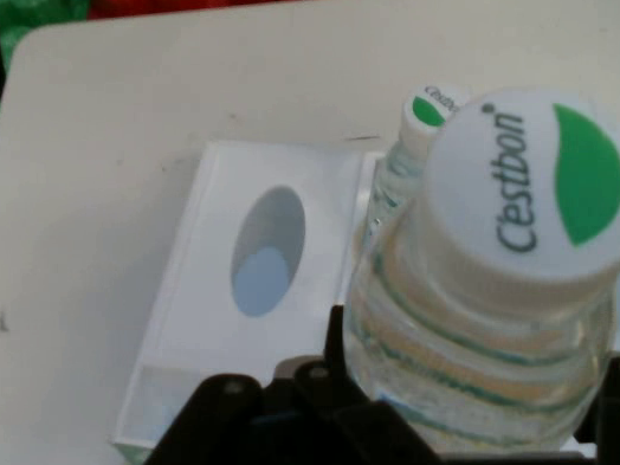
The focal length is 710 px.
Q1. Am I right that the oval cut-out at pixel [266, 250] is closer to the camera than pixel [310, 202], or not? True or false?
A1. false

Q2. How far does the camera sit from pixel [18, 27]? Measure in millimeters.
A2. 745 mm

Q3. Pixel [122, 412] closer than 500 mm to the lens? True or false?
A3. true

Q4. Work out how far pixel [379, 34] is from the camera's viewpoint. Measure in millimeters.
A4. 607 mm

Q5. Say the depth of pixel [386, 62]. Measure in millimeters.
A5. 588 mm

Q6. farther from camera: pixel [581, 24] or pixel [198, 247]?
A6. pixel [581, 24]

